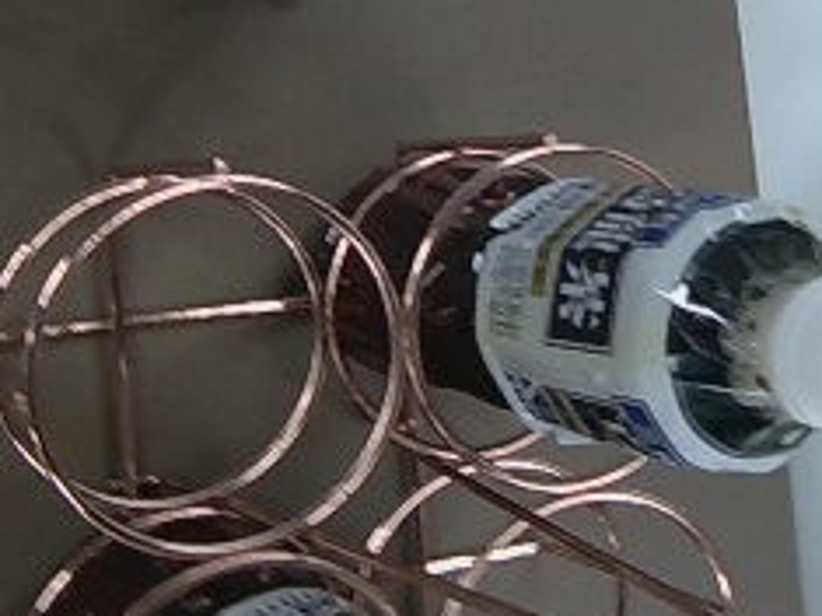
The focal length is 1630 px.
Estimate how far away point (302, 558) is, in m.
0.372
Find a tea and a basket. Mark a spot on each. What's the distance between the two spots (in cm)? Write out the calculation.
Tea: at (638, 327), depth ~ 33.5 cm
Basket: at (404, 516), depth ~ 48.0 cm
Gap across the image ~ 9.2 cm
Depth gap = 48.0 - 33.5 = 14.5 cm
Distance = sqrt(gap across the image**2 + depth gap**2) = sqrt(9.2**2 + 14.5**2) = 17.2 cm
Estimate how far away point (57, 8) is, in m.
0.460
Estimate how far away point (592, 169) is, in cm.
53.0
